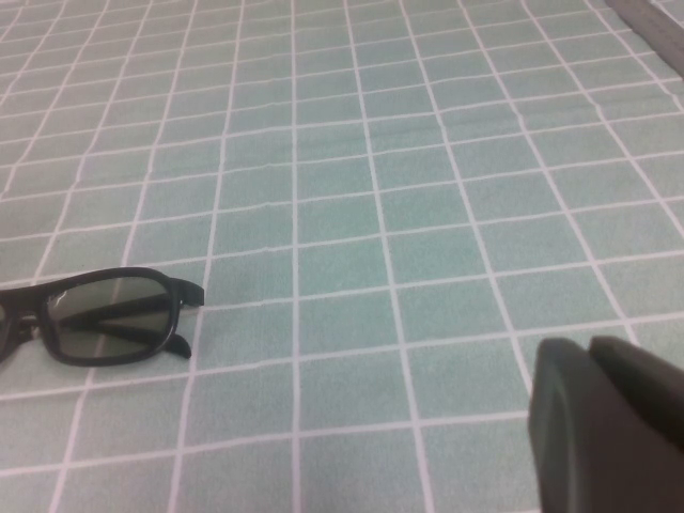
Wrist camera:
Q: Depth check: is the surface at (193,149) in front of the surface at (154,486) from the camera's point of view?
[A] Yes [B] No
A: [B] No
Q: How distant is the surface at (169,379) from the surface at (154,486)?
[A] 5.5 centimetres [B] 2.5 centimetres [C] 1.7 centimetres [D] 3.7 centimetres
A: [A] 5.5 centimetres
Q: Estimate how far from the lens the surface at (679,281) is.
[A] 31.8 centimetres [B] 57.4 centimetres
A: [A] 31.8 centimetres
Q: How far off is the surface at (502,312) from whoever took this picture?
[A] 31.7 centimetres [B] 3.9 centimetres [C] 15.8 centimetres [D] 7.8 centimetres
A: [A] 31.7 centimetres
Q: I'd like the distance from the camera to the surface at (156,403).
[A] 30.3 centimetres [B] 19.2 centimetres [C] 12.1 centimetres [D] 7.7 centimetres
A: [A] 30.3 centimetres
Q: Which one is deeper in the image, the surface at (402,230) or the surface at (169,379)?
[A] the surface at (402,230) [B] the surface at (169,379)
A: [A] the surface at (402,230)
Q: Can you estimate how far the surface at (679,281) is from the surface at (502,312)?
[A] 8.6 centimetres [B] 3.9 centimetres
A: [A] 8.6 centimetres
